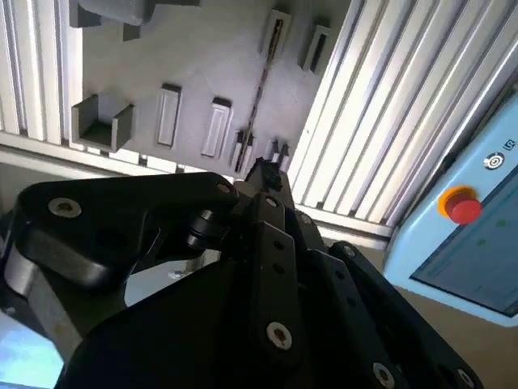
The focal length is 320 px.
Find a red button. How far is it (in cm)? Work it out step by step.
Position in the image: (463, 207)
Opposite edges: (457, 194), (470, 222)
Span in pixels = √((470 − 457)² + (222 − 194)²) = 31 px
Real span ≈ 3.0 cm
Depth = focal length × real span ÷ span in pixels = 320 × 3.0 ÷ 31 = 31.0 cm
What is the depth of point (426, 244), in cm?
34.7
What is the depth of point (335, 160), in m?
0.33
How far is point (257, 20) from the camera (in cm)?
26.1
